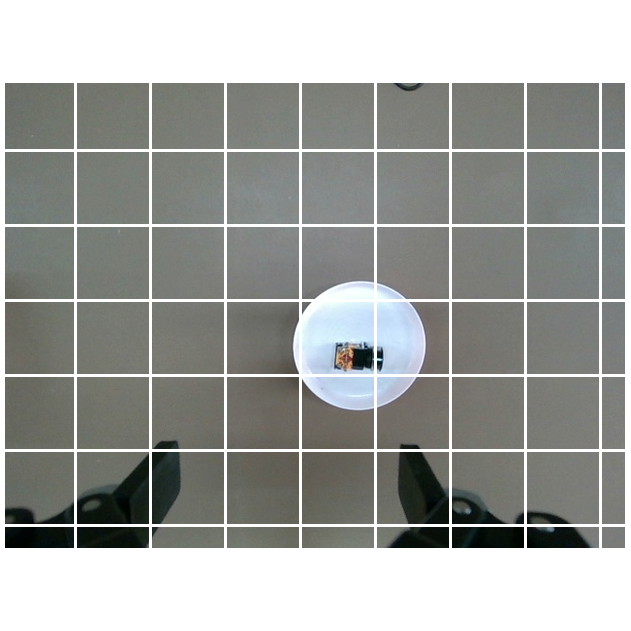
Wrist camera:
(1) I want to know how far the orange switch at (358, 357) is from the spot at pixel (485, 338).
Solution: About 19 centimetres.
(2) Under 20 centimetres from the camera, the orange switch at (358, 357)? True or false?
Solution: False.
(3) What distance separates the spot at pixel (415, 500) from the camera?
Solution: About 12 centimetres.
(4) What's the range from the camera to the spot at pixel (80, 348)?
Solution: About 54 centimetres.
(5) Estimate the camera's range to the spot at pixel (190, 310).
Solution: About 53 centimetres.
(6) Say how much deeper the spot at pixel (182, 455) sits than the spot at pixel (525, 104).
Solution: About 8 centimetres.
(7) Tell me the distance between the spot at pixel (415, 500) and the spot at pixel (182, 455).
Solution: About 53 centimetres.
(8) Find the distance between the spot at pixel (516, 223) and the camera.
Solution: About 52 centimetres.
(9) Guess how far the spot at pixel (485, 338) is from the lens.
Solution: About 54 centimetres.
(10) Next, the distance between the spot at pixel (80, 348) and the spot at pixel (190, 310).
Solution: About 17 centimetres.
